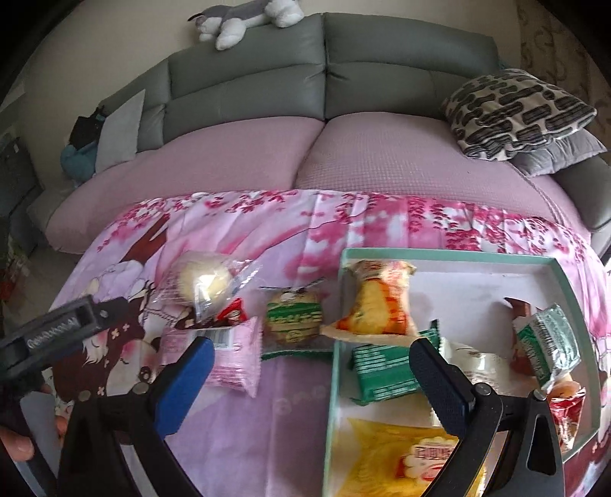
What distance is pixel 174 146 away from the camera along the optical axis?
27.13 inches

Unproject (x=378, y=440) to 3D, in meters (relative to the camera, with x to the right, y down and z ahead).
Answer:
(0.042, 0.104, 0.111)

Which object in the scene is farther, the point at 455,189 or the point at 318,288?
the point at 455,189

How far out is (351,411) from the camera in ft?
0.494

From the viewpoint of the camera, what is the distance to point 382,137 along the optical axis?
471 millimetres

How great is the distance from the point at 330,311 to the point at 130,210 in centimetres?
48.7

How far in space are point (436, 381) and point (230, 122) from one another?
102.1 centimetres

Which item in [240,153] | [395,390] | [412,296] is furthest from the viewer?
[240,153]

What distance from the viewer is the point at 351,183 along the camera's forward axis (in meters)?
0.370

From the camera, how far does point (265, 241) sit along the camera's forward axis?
279mm

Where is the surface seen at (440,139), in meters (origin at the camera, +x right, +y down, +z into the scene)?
(0.309, -0.308, 0.433)

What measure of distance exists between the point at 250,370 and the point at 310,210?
21.9 cm

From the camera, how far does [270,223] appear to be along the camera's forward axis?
299 mm

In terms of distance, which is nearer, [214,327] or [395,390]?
[395,390]

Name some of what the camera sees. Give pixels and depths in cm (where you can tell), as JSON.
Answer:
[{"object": "orange-and-yellow bag", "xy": [376, 302], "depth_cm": 15.1}, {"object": "silver-green pouch", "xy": [550, 344]}, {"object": "barcode", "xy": [221, 336], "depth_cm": 16.9}, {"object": "green packet", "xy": [386, 369], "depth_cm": 14.6}, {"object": "green-banded clear wrapper", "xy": [293, 323]}, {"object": "shallow mint-green cardboard tray", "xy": [451, 254], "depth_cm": 20.9}]

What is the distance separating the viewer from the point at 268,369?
182 mm

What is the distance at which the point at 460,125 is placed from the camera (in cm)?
39.6

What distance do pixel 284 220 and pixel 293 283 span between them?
0.340ft
